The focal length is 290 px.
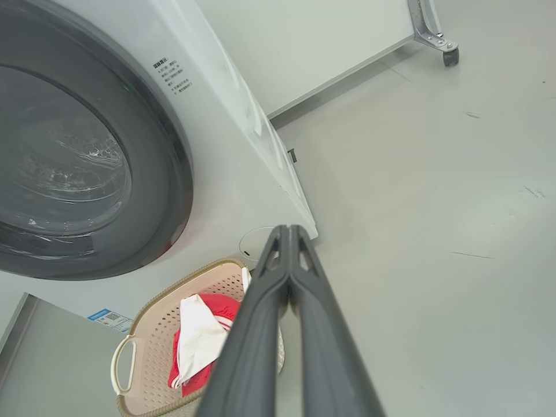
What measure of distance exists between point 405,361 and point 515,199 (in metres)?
0.34

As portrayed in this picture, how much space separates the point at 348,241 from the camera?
0.60m

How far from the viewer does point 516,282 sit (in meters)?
0.41

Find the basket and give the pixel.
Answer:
(138, 330)

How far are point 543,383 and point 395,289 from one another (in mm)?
216

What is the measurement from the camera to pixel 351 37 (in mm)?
849

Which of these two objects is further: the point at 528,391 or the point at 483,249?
the point at 483,249

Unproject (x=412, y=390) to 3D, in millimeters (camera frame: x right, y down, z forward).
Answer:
(185, 252, 388)

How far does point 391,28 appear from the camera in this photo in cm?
83.6

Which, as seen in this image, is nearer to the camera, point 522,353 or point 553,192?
point 522,353

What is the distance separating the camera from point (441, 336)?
41.2 centimetres

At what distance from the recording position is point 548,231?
1.403 feet

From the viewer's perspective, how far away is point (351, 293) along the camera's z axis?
53.1cm

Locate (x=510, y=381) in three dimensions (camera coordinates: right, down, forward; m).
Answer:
(0.287, 0.214, 0.339)

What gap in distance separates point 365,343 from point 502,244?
0.894ft

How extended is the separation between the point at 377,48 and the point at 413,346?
0.84 metres

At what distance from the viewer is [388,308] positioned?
18.85 inches
